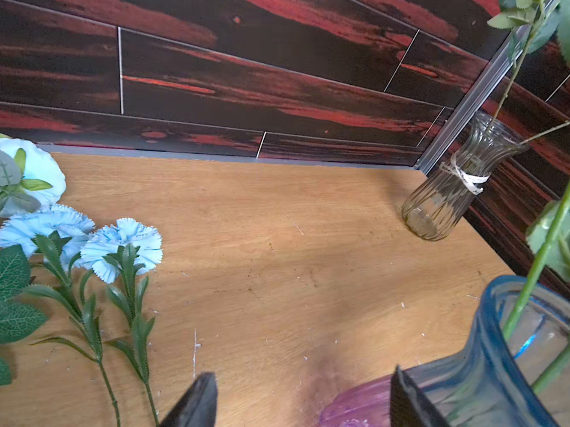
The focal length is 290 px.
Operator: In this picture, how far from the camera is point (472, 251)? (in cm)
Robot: 58.6
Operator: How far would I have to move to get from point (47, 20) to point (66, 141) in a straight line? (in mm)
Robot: 140
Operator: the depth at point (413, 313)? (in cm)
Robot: 41.1
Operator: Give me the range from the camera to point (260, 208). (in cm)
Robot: 45.0
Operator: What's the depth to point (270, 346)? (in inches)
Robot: 12.2
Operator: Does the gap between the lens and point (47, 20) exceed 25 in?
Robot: no
